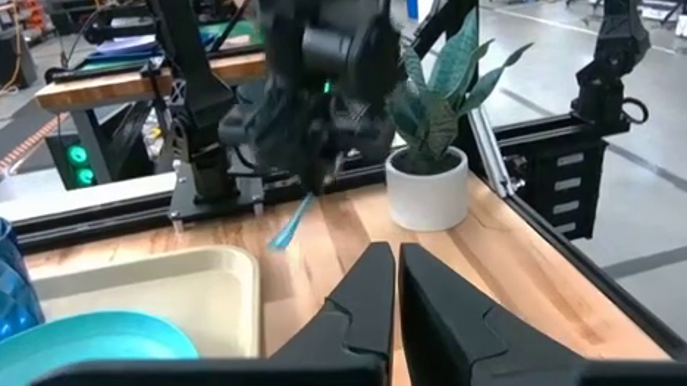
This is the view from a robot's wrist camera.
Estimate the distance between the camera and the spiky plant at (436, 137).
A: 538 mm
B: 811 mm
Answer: A: 538 mm
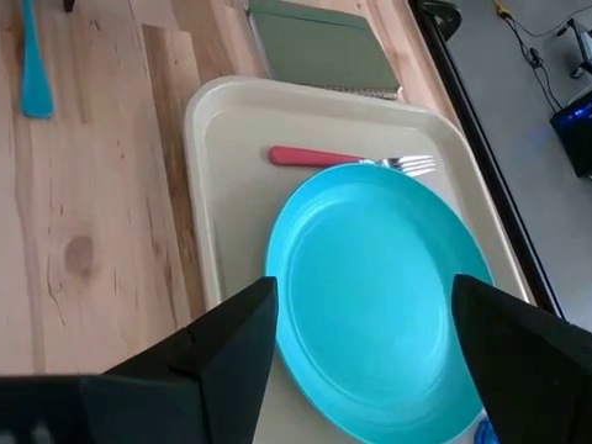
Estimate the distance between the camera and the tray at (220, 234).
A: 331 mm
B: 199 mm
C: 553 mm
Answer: A: 331 mm
